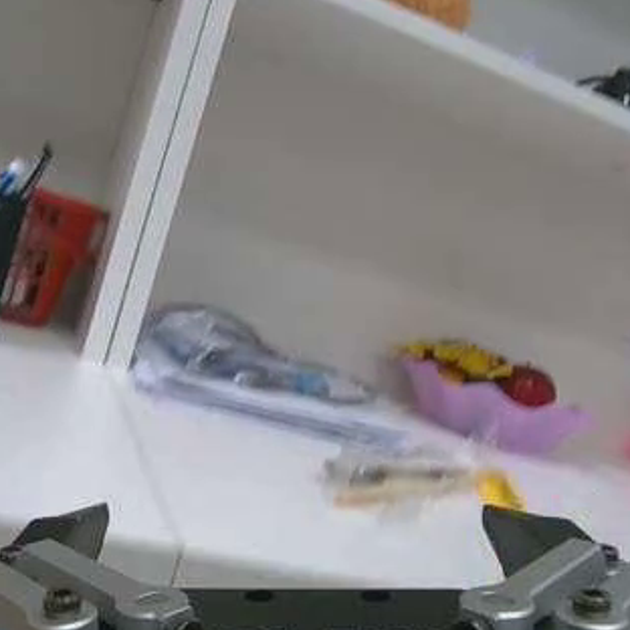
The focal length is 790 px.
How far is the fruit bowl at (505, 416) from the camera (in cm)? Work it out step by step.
Physical span ≈ 16.7 cm
Edges: (413, 387), (569, 437)
Apparent span = √((569 - 413)² + (437 - 387)²) = 164 px
Distance = focal length × physical span / apparent span = 790 × 16.7 / 164 = 80.4 cm
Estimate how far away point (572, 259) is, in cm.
101.4
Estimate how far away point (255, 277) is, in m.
0.905
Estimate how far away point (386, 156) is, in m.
0.918
